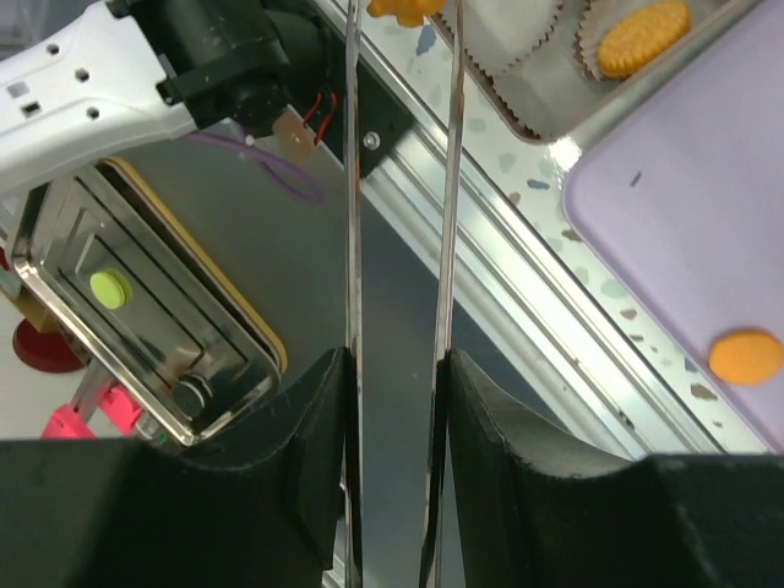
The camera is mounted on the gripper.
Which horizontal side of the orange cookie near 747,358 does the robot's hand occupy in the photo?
Left
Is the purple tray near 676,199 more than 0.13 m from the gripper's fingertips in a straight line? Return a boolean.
True
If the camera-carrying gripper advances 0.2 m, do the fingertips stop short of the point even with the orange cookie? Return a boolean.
False
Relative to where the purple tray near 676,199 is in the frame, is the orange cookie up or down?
Down
